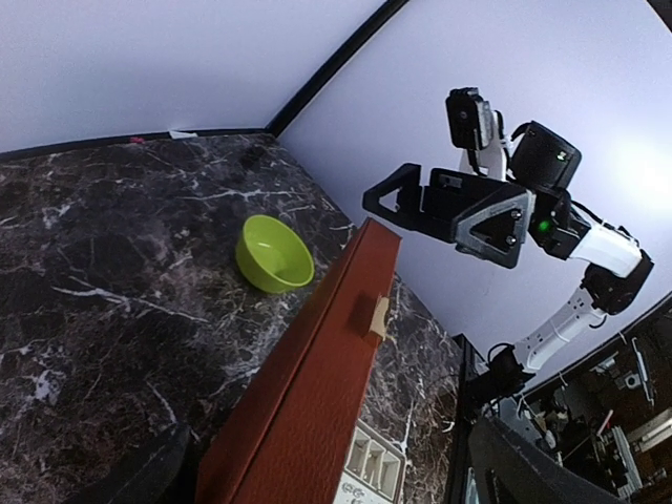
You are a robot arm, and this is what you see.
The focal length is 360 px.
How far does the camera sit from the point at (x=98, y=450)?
0.210 metres

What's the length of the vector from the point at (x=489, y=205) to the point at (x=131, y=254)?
0.350 metres

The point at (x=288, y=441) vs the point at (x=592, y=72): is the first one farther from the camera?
no

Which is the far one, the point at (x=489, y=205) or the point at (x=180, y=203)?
the point at (x=180, y=203)

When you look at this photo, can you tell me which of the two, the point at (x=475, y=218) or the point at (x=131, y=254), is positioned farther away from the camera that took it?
the point at (x=131, y=254)

